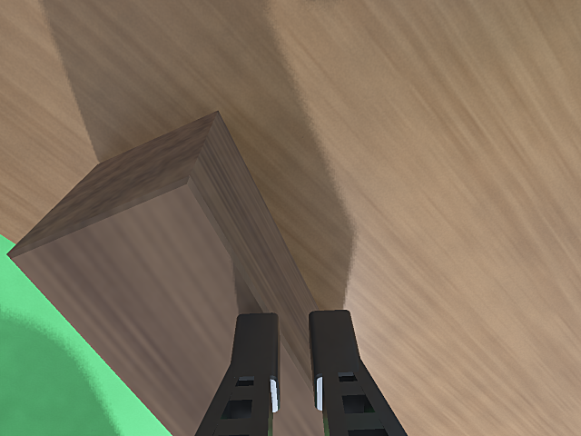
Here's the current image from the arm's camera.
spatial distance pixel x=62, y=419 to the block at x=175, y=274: 16.6 centimeters
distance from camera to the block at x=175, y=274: 9.6 centimeters
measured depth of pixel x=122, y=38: 12.6 centimeters
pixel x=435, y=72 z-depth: 13.5 centimeters
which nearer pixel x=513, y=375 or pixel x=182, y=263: pixel x=182, y=263
